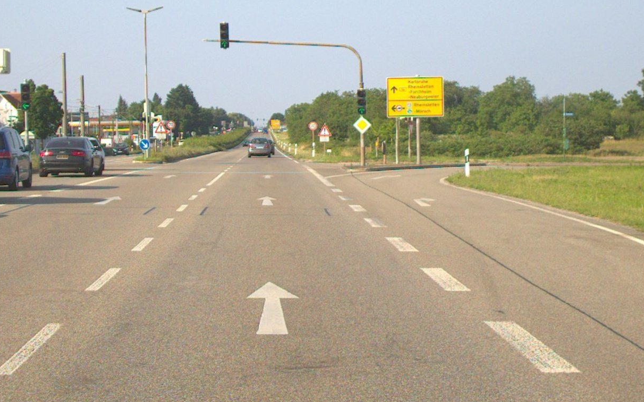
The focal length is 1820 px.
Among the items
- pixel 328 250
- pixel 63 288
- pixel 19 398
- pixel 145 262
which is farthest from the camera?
pixel 328 250

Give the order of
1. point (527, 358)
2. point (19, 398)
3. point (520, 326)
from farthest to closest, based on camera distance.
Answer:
point (520, 326)
point (527, 358)
point (19, 398)

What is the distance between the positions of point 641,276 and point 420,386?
876 centimetres

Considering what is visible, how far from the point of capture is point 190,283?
18.0 metres

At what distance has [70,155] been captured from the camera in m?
63.0

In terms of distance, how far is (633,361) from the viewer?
1197 cm

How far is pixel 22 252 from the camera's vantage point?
2216 cm

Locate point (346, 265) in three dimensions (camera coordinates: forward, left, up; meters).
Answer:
(20.42, -0.27, -0.72)

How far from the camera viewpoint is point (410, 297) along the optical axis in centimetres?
1663

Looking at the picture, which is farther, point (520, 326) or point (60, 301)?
point (60, 301)

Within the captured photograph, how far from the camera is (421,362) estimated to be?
11853 millimetres

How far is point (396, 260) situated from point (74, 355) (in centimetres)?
948

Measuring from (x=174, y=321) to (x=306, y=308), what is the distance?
138 centimetres

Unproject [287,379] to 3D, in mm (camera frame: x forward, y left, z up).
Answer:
(10977, 210, -1066)

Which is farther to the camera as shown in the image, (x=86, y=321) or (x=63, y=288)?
(x=63, y=288)

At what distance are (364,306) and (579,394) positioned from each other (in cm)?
527

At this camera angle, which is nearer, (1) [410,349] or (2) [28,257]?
(1) [410,349]

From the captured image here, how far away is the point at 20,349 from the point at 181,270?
7.11 m

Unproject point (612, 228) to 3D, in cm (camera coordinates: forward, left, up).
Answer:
(2845, -452, -42)

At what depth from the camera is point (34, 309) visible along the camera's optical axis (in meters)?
15.3

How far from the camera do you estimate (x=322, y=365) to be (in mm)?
11760

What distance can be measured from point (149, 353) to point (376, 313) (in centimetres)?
332

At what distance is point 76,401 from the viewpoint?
10147mm
